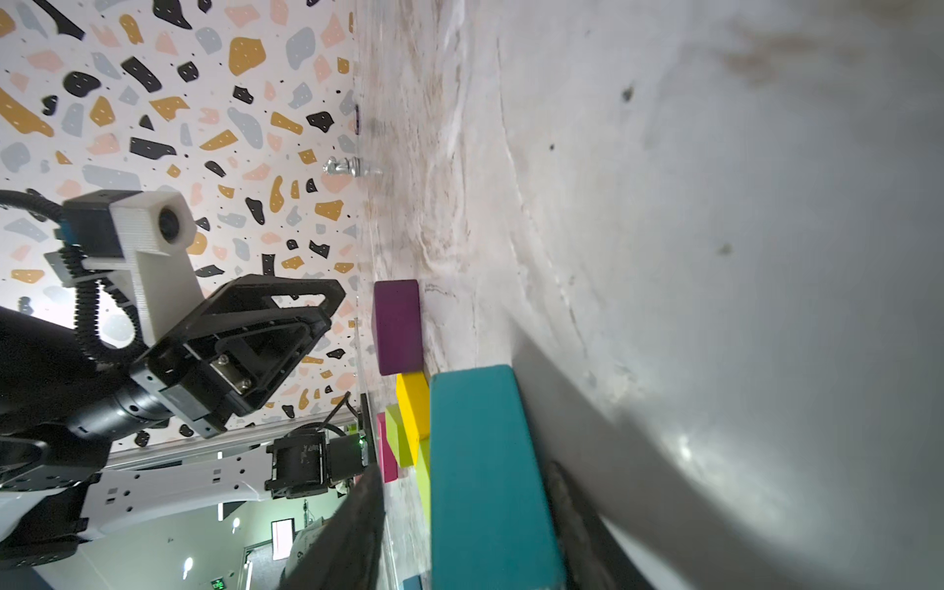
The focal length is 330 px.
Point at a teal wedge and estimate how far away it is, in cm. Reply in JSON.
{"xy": [480, 433], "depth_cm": 9.5}
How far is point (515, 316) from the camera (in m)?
0.110
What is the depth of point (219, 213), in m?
0.606
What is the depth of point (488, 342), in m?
0.130
